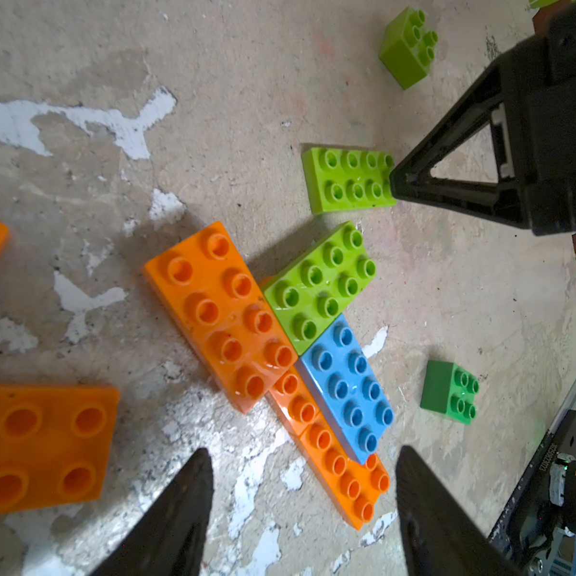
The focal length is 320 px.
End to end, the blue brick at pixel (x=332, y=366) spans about 6.0 cm.
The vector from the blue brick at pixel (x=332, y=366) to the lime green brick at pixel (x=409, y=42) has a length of 20.0 cm.
